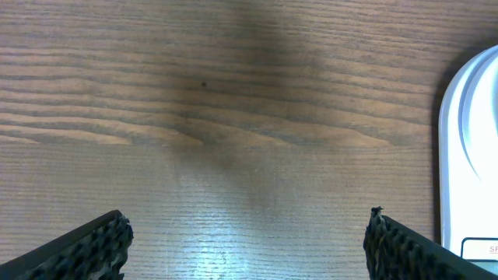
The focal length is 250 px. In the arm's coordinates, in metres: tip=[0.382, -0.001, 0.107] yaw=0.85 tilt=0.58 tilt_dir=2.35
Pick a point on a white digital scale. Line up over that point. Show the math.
White digital scale: at (469, 107)
Going straight down, the gripper lands at: (242, 197)
Error right in the picture ≈ 0.173 m
Error up in the picture ≈ 0.072 m
Picture right, in the arm's axes = (cos(yaw), sin(yaw)) = (cos(0.85), sin(0.85)) = (0.660, 0.751)
Picture up, in the arm's axes = (-sin(yaw), cos(yaw)) = (-0.751, 0.660)
Move = error right · picture right + error up · picture up = 0.173 · (0.660, 0.751) + 0.072 · (-0.751, 0.660) = (0.060, 0.177) m
Target = tip + move = (0.382, -0.001) + (0.060, 0.177) = (0.442, 0.176) m
Distance to move = √(0.060² + 0.177²) = 0.187 m
Lined up before the move (within 0.02 m)? 0.187 ≥ 0.02, so no
